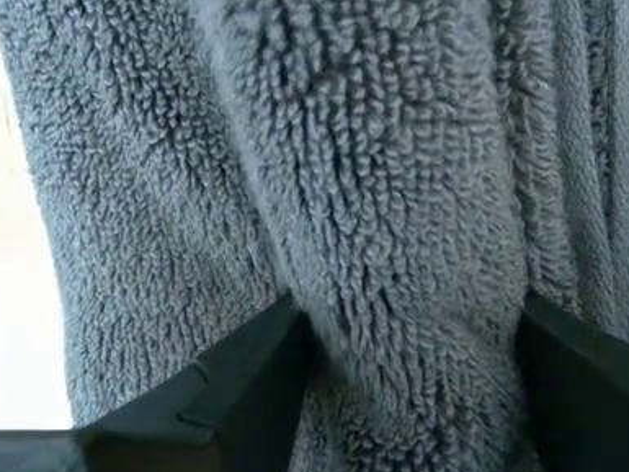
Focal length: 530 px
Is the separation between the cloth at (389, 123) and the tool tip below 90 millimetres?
Yes
